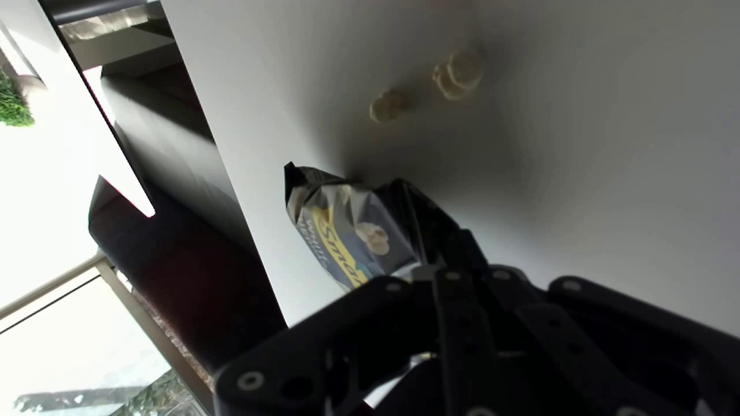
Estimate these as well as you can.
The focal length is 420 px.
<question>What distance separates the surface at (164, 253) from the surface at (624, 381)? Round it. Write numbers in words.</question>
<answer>One hundred sixty-eight centimetres</answer>
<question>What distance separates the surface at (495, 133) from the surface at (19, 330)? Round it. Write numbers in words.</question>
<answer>Two hundred thirty centimetres</answer>
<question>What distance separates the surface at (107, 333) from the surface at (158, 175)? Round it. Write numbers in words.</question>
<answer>Eighty-nine centimetres</answer>
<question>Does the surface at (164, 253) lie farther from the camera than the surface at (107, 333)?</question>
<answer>No</answer>
